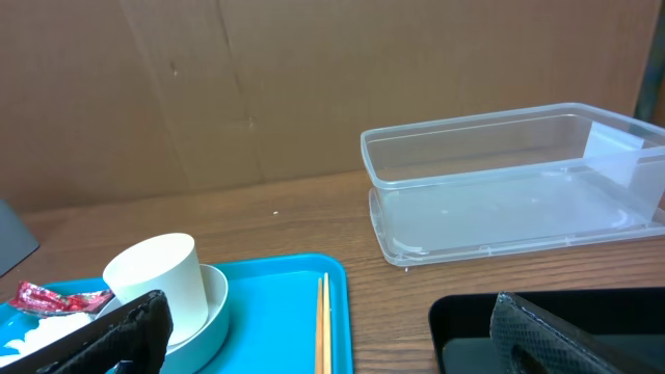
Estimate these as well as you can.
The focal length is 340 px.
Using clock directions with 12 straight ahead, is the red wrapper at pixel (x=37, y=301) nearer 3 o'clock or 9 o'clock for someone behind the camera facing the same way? 9 o'clock
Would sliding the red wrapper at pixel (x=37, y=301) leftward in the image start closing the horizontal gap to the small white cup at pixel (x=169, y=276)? no
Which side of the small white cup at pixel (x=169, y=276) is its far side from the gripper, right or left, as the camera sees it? left
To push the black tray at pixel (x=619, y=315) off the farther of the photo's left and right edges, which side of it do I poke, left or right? right
